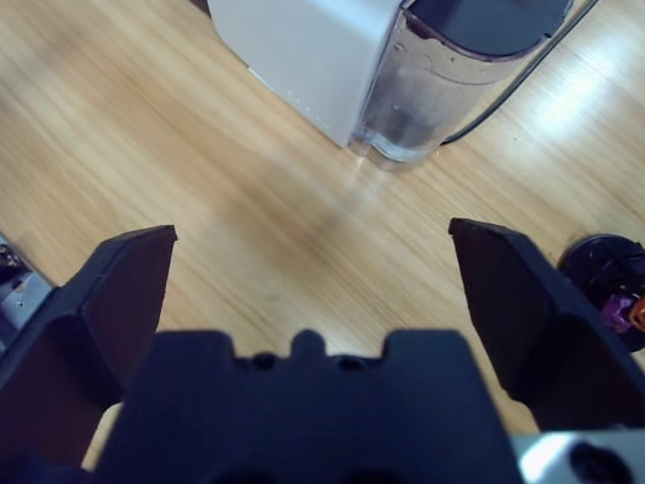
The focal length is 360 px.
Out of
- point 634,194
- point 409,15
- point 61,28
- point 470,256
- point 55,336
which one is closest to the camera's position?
point 55,336

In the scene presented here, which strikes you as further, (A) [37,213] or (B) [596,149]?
(B) [596,149]

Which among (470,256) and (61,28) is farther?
(61,28)

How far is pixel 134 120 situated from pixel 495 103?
35.5cm

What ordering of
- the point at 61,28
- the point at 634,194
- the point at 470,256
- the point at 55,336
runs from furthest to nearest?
the point at 634,194 > the point at 61,28 > the point at 470,256 > the point at 55,336

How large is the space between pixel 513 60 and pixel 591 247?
23.9 cm

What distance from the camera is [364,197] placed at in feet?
1.135

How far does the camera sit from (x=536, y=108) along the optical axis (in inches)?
15.06

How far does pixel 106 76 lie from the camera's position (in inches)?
13.48

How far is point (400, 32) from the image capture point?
0.668ft

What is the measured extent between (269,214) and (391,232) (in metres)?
0.115

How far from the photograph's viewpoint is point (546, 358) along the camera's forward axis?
0.273ft

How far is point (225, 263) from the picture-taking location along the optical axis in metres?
0.321

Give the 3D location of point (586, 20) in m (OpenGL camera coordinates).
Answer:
(0.295, 0.248, -0.411)

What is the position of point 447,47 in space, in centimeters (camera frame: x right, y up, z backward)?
(6.5, 10.2, -19.3)

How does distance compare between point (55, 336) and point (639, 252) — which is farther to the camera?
point (639, 252)

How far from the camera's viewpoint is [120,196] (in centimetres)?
32.2

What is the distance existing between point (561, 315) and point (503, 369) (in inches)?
0.98

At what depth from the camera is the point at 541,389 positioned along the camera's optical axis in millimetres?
86

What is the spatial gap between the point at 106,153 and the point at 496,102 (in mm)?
384

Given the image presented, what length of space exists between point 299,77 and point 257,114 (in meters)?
0.067

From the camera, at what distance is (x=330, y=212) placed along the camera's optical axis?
13.38 inches

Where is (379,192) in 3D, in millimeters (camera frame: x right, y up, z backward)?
(54, 47, -348)
